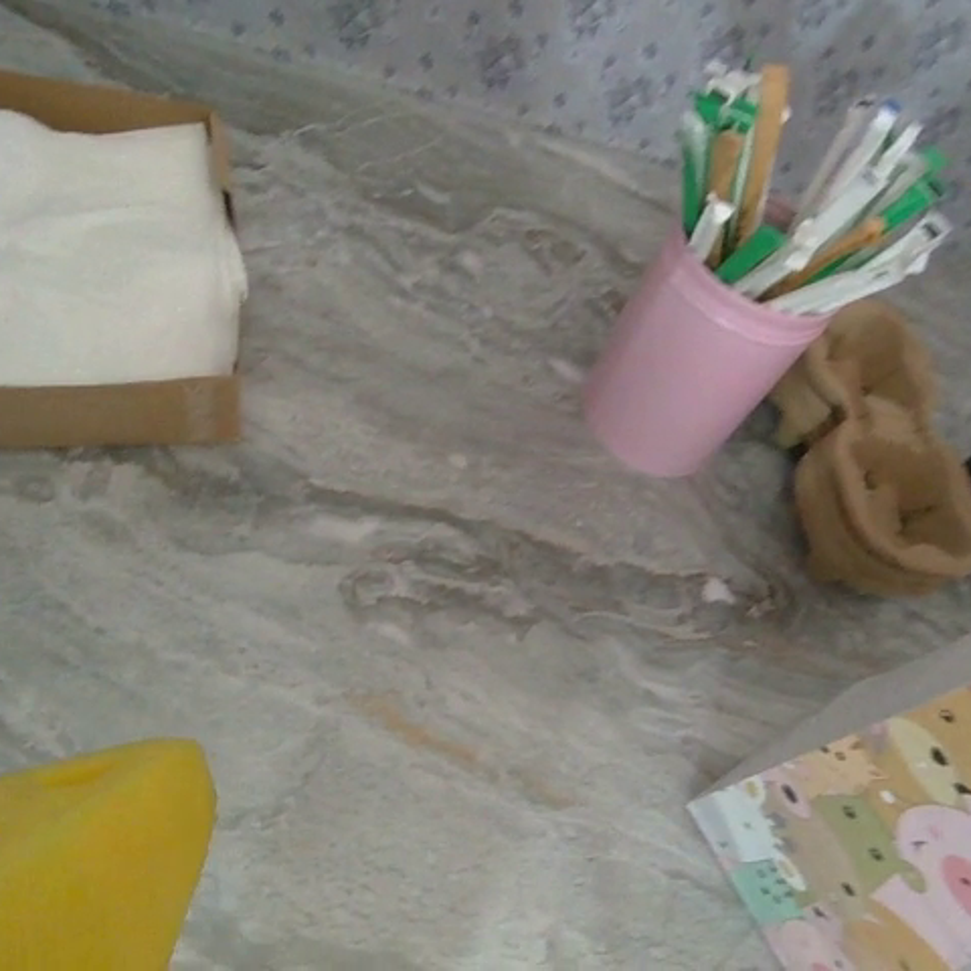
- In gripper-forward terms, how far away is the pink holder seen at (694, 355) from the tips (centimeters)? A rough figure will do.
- 36 centimeters
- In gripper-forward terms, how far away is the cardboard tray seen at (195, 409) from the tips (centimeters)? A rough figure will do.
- 31 centimeters
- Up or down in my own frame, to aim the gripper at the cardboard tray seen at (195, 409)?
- down
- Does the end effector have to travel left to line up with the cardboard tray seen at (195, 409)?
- yep
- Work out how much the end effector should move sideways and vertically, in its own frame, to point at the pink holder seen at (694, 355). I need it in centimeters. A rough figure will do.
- right 5 centimeters / down 5 centimeters
